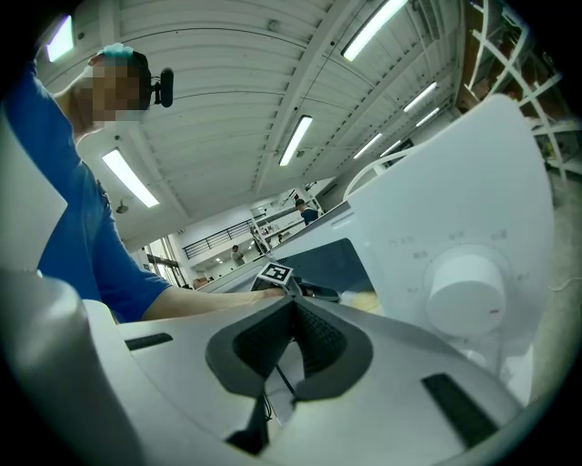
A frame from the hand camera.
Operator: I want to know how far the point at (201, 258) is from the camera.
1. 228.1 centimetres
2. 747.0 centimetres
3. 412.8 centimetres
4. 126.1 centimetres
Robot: 3
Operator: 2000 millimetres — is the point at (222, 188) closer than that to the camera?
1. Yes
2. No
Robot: 2
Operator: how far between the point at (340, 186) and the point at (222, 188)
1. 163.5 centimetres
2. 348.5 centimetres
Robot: 2
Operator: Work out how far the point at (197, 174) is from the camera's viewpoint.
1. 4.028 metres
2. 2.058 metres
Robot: 2
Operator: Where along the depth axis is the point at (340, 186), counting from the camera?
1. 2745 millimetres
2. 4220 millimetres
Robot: 2
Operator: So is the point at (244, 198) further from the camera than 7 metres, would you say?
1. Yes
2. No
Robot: 2
